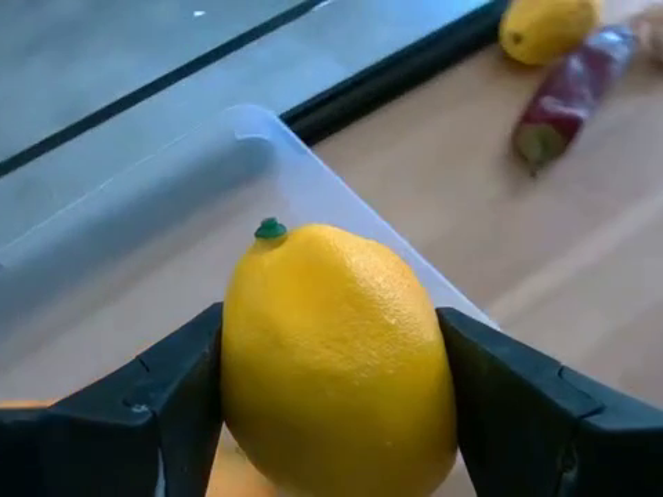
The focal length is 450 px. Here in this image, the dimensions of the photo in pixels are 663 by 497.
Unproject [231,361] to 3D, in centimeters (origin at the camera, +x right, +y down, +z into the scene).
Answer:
(-2.0, 2.2, 8.7)

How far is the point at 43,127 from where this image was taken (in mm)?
1594

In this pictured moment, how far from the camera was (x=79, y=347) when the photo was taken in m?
0.236

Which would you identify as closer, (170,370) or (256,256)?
(170,370)

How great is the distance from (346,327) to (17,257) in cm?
21.7

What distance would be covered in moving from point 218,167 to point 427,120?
0.140m

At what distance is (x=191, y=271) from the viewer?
0.840 ft

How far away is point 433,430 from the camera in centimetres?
8.3

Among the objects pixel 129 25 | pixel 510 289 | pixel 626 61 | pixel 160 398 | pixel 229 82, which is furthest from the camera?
pixel 129 25

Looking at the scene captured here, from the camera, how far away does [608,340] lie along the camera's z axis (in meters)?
0.226

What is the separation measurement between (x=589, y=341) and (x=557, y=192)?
0.290 ft

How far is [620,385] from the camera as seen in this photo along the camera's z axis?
21.6 cm

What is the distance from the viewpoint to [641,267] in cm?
24.4

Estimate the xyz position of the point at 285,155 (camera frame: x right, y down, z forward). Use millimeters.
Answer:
(-28, -55, 261)

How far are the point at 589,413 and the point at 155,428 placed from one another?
0.204 ft

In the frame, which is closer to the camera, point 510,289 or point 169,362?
point 169,362

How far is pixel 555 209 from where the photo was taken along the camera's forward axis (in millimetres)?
263

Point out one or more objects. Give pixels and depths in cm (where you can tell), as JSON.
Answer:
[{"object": "yellow lemon", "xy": [334, 362], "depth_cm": 8.0}, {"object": "clear tray", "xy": [125, 235]}, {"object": "dark red chili pepper", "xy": [567, 95], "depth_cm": 26.2}]
